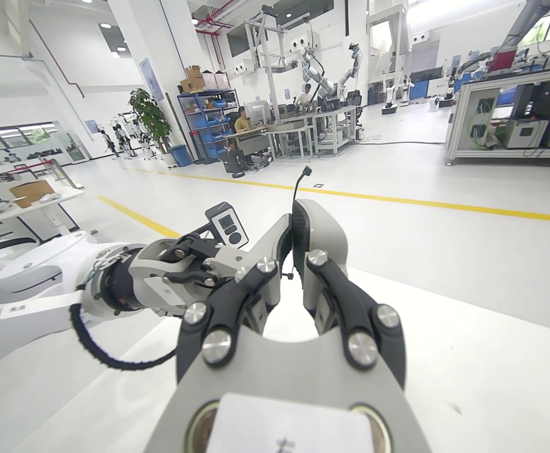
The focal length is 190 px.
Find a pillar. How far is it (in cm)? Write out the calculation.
Pixel: (138, 43)
Edge pixels: (144, 83), (204, 56)
Apparent size = sqrt((204 - 144)**2 + (83 - 56)**2) = 66 px
Physical size ~ 148.9 cm
Depth = focal length * physical size / apparent size = 190 * 148.9 / 66 = 428.7 cm
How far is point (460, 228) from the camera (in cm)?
151.4
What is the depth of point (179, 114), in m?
4.46
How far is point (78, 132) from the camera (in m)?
5.27
